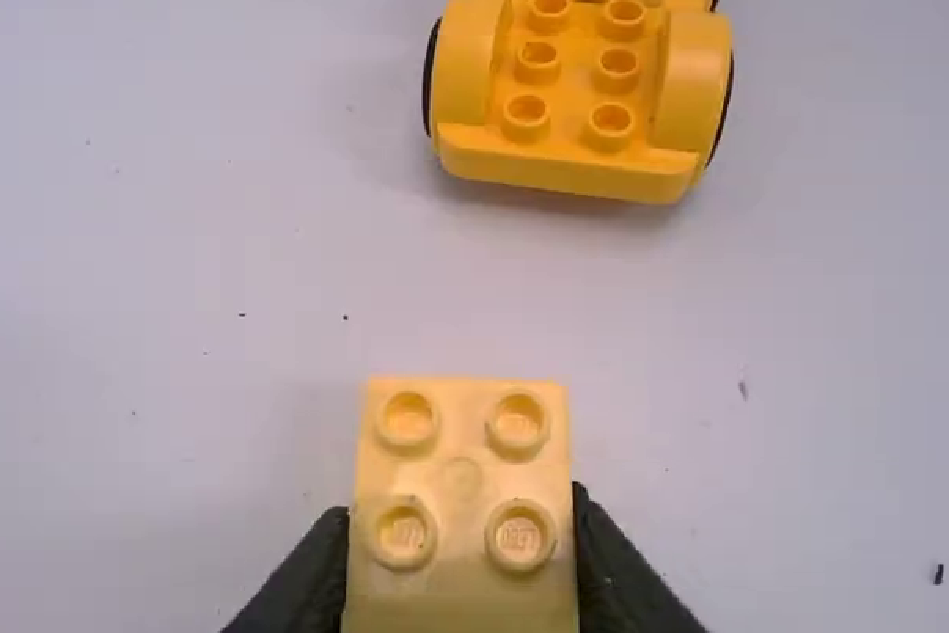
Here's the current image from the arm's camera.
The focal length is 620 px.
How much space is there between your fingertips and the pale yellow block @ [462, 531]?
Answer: Close to 1.0 centimetres.
